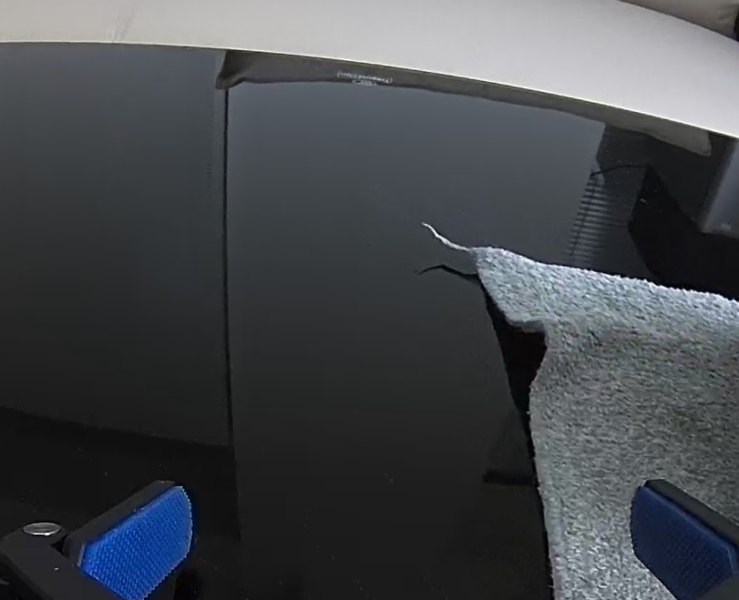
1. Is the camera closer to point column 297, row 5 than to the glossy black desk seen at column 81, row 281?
no
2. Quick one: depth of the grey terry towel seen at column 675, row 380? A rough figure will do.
23 cm
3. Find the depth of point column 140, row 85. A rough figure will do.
40 cm
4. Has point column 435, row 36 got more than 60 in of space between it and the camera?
no
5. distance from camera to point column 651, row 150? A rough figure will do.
40 cm
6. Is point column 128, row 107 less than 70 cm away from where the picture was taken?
yes
